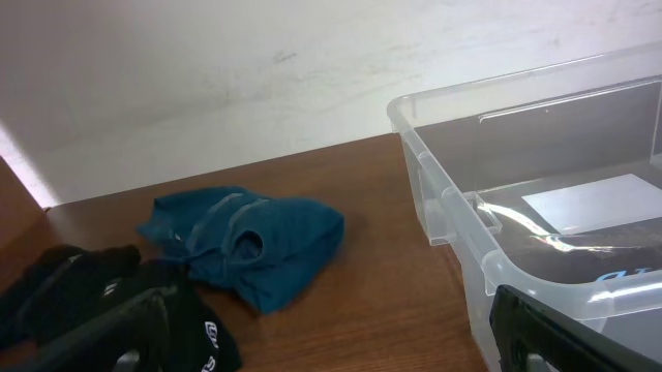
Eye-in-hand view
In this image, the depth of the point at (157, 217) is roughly 40.7 centimeters.
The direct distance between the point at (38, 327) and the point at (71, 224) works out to 30.4 centimeters.
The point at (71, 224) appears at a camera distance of 57.0 centimeters.
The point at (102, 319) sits 7.2 centimeters from the camera.
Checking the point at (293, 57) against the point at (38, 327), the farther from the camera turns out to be the point at (293, 57).
